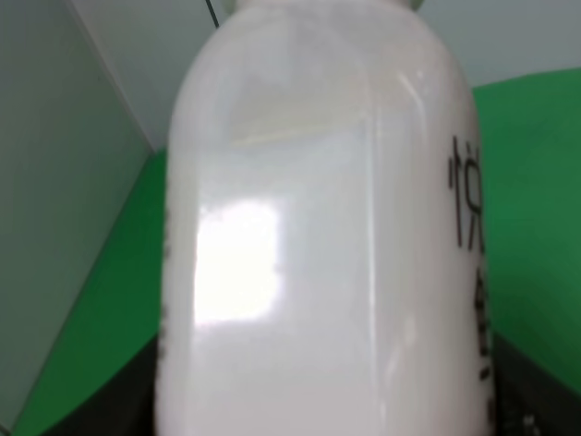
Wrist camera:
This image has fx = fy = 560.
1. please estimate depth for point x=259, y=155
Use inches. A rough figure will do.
3 inches
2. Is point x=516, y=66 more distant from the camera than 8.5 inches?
Yes
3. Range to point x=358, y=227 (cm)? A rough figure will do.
8 centimetres
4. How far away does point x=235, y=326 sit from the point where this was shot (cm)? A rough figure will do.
8 centimetres
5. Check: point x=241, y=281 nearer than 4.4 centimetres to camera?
No
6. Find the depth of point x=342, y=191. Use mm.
76 millimetres
